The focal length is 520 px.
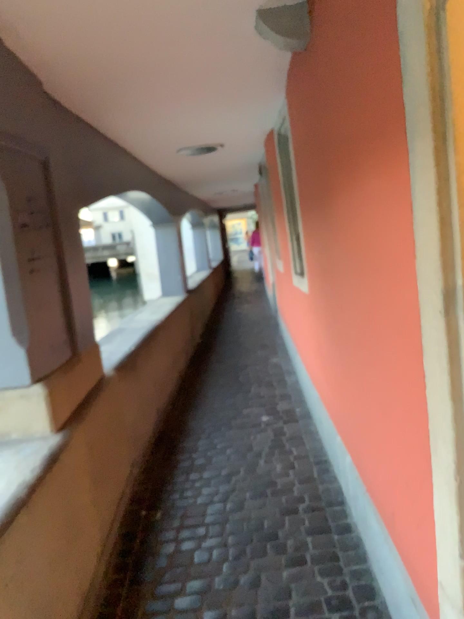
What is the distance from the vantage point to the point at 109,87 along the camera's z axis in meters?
2.39

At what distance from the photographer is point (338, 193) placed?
175 centimetres

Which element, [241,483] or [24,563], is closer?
[24,563]

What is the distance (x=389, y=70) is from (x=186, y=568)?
6.46 feet

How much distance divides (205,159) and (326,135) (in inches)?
115

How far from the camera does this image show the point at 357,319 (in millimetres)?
1729

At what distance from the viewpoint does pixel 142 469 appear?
10.1 feet

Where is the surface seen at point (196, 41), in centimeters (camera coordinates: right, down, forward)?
(-14, -103, 204)

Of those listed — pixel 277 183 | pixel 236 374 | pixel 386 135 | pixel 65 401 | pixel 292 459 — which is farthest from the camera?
pixel 236 374

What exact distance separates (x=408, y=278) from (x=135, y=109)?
2.07 m

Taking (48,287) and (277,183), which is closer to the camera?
(48,287)

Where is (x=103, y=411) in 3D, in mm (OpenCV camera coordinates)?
(-624, 532, 2559)

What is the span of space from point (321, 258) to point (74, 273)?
121cm

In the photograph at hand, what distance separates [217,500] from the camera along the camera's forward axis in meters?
2.65

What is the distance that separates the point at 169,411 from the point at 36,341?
87.6 inches

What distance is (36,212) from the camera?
6.99 ft

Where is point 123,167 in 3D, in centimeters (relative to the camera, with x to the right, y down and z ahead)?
(-76, -96, 369)

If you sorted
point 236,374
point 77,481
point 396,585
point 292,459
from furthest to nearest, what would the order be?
point 236,374, point 292,459, point 77,481, point 396,585

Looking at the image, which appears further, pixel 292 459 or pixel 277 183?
pixel 277 183

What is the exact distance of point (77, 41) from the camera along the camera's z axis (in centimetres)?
192

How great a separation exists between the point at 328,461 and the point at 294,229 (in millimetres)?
1639

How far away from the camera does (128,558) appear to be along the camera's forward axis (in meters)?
2.28

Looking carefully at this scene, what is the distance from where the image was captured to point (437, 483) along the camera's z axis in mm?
1102
